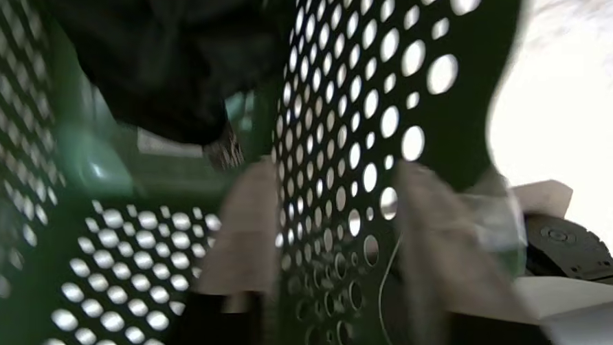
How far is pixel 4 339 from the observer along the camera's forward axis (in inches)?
12.91

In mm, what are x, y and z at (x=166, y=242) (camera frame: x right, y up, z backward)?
(-148, -74, -469)

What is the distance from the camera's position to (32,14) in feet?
1.19

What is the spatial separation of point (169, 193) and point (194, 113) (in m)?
0.12

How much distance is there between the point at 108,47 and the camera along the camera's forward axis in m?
0.38

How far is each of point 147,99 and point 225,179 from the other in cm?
13.8

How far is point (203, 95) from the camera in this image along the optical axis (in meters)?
0.42

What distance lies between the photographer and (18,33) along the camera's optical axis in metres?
0.35

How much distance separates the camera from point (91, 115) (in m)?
0.46

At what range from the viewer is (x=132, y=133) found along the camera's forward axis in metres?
0.47

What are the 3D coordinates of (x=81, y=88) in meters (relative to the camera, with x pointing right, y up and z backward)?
(-0.221, 0.082, -0.439)

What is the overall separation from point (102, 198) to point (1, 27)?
21.0 cm

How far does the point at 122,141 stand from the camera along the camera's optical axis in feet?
1.57

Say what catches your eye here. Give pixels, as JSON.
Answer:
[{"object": "green basket", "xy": [352, 81]}]

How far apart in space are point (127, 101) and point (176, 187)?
12.7cm
